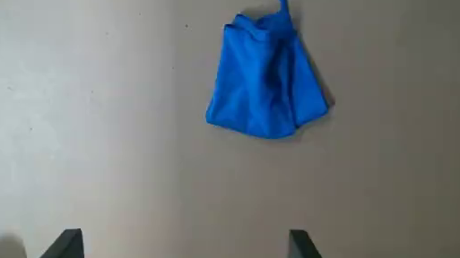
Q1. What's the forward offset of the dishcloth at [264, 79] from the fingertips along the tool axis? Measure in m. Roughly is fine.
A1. 0.28 m

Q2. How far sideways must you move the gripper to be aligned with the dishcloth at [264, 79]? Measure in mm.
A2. Right by 78 mm

